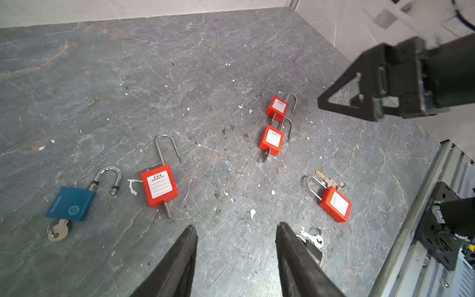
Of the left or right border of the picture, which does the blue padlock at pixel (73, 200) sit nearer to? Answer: Left.
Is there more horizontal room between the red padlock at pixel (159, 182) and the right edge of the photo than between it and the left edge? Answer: Yes.
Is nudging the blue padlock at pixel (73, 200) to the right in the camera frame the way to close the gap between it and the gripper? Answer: Yes.
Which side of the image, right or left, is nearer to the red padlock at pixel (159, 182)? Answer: Left.
